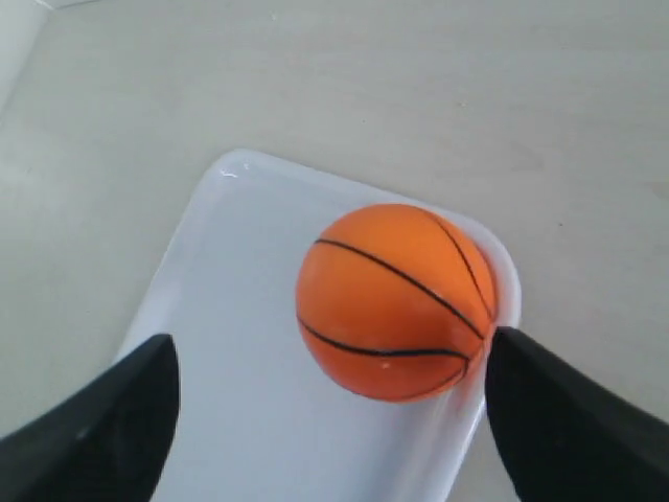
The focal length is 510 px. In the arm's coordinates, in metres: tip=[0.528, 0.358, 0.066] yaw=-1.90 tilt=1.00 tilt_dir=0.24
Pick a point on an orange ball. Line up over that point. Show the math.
Orange ball: pixel (396, 301)
Where the gripper would land: (375, 377)
Gap right in the picture ~ 0.010 m
Gap up in the picture ~ 0.017 m
Picture right, in the arm's axes = (cos(yaw), sin(yaw)) = (cos(-1.90), sin(-1.90)) = (-0.323, -0.946)
Picture up, in the arm's axes = (-sin(yaw), cos(yaw)) = (0.946, -0.323)
Move = gap right * picture right + gap up * picture up = 0.010 * (-0.323, -0.946) + 0.017 * (0.946, -0.323) = (0.013, -0.015) m
New position = tip + move = (0.528, 0.358) + (0.013, -0.015) = (0.541, 0.343) m
Distance to move = sqrt(0.013**2 + (-0.015)**2) = 0.01985 m
Lined up before the move (within 0.02 m)? 0.01985 < 0.02, so yes
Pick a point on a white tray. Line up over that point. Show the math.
White tray: pixel (241, 346)
Where the gripper would land: (375, 377)
Gap right in the picture ~ -0.105 m
Gap up in the picture ~ 0.029 m
Picture right, in the arm's axes = (cos(yaw), sin(yaw)) = (cos(-1.90), sin(-1.90)) = (-0.323, -0.946)
Picture up, in the arm's axes = (-sin(yaw), cos(yaw)) = (0.946, -0.323)
Move = gap right * picture right + gap up * picture up = -0.105 * (-0.323, -0.946) + 0.029 * (0.946, -0.323) = (0.061, 0.090) m
New position = tip + move = (0.528, 0.358) + (0.061, 0.090) = (0.589, 0.448) m
Distance to move = sqrt(0.061**2 + 0.090**2) = 0.109 m
Lined up before the move (within 0.02 m)? 0.109 >= 0.02, so no
